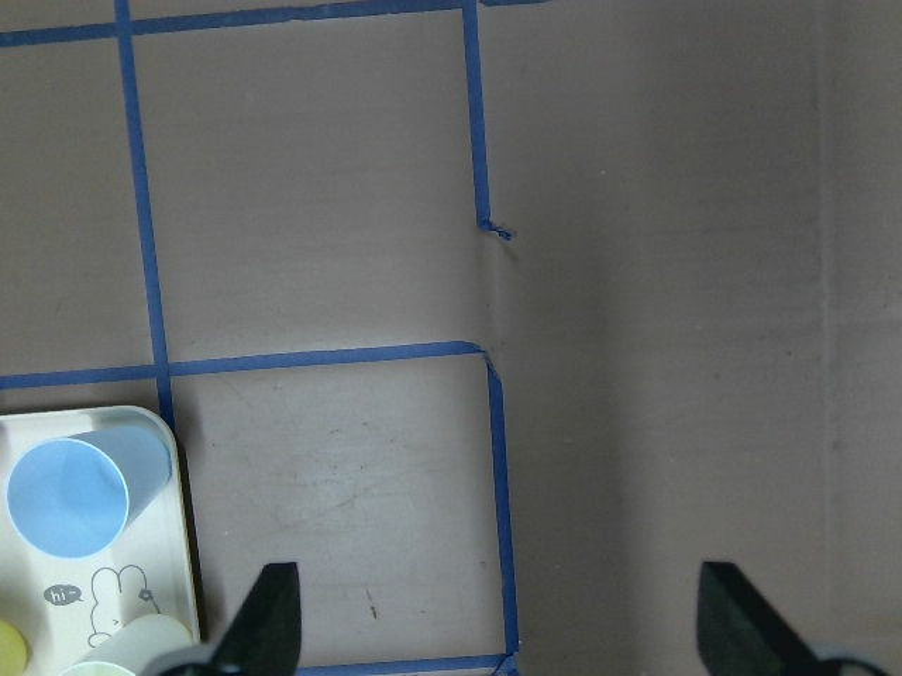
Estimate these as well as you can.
Compared with the jaws, is the blue cup on the left or the right?
1) left 2) right
1
What's the approach distance from the fingertips to the blue cup?
1) 288 mm 2) 518 mm
1
